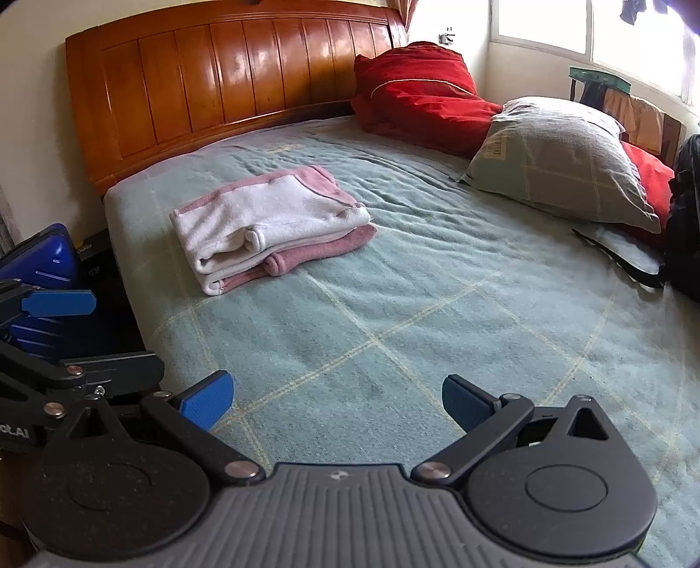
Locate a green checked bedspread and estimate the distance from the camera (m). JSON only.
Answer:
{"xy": [394, 306], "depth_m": 0.346}

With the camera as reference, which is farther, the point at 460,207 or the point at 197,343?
the point at 460,207

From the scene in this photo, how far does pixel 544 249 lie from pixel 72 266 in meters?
0.997

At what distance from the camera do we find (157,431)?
2.87 inches

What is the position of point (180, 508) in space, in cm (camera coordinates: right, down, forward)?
(-2.8, 3.7, 4.3)

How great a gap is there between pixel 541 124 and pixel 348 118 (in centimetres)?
80.1

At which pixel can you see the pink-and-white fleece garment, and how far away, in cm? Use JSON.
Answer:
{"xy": [271, 227], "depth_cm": 37.1}

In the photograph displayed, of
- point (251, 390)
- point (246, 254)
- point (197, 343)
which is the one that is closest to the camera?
point (251, 390)

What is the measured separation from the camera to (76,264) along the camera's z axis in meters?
0.623

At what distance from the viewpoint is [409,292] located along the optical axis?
362 millimetres

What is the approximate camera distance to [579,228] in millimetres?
486

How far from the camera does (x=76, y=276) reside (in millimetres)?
608

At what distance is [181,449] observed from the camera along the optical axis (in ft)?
0.209

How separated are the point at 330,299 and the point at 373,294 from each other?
4.8 cm

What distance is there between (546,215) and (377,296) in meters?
0.436

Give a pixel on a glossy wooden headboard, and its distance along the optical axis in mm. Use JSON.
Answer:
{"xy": [228, 74], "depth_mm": 857}

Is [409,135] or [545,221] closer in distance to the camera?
[545,221]

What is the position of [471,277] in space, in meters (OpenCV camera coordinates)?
(0.166, -0.028, 0.384)

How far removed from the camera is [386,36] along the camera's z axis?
1.135m

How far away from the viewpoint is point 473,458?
6.1 centimetres
